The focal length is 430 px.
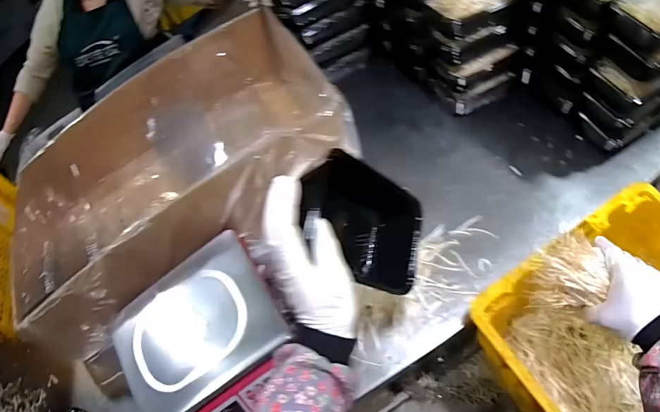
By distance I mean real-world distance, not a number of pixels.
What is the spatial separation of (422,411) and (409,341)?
0.79m

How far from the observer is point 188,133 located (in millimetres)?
1016

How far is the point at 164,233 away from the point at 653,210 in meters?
0.81

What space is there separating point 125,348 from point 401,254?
19.78 inches

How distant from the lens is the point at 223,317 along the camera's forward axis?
62.1 centimetres

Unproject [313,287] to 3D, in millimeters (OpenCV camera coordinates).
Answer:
(-16, 72, 384)

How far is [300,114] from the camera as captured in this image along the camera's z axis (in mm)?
928

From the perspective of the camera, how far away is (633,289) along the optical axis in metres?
0.37

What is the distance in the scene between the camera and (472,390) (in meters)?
1.27

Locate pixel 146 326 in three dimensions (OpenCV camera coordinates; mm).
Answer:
(-319, 188, 658)

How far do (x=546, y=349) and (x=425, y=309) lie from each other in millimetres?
232

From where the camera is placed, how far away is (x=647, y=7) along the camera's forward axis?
50.1cm

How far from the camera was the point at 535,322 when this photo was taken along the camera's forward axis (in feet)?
2.30

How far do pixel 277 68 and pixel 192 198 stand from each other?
42.6cm

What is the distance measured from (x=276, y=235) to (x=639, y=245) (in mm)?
688

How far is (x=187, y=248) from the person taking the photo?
71.2 cm

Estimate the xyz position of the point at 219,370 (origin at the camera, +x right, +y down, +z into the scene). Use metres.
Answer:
(-0.176, 0.232, 0.590)

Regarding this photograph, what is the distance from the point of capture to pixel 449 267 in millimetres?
676
